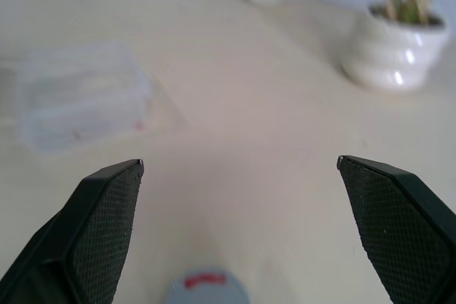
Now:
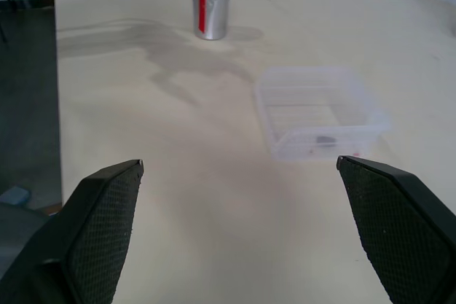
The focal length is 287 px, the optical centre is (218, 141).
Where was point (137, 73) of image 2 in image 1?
out of view
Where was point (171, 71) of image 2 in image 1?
out of view
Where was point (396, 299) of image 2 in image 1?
on the gripper
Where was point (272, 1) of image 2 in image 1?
out of view
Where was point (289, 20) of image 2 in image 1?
[101, 15]
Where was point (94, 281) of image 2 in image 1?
on the gripper
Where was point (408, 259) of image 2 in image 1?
on the gripper
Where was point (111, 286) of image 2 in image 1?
on the gripper
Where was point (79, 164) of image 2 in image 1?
out of view
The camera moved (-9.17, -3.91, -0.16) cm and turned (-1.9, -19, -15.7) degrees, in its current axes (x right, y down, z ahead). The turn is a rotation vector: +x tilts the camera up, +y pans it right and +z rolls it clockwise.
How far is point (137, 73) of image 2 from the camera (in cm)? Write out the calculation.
Same point in image 1: out of view, so can't triangulate
Depth by eye ≈ 37.1 cm
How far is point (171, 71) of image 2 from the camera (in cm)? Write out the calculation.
Same point in image 1: out of view, so can't triangulate
Depth by eye ≈ 37.6 cm
